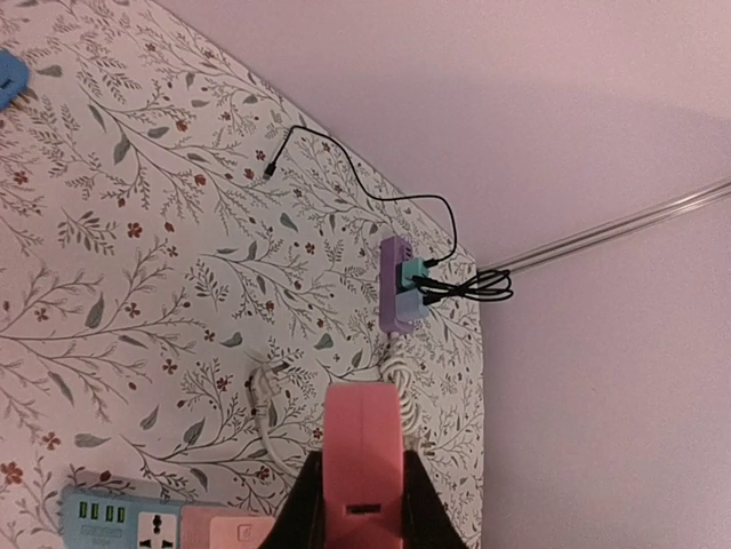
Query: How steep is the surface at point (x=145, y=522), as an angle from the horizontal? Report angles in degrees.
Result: 1 degree.
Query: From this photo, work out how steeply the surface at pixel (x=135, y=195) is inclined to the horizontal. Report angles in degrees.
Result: 0 degrees.
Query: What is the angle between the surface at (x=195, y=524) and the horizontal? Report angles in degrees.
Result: 89 degrees.
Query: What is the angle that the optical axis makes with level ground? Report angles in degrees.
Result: 37 degrees.
